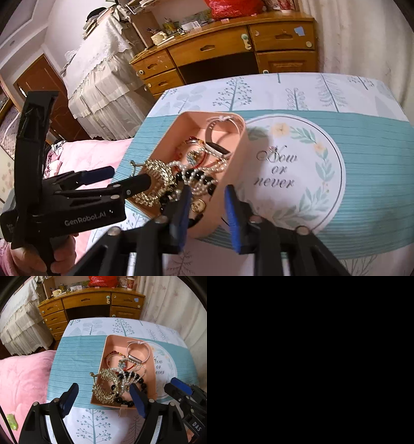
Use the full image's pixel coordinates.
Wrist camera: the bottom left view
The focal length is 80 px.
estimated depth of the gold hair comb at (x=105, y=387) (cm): 18
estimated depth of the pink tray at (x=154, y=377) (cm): 15
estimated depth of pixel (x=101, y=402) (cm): 14
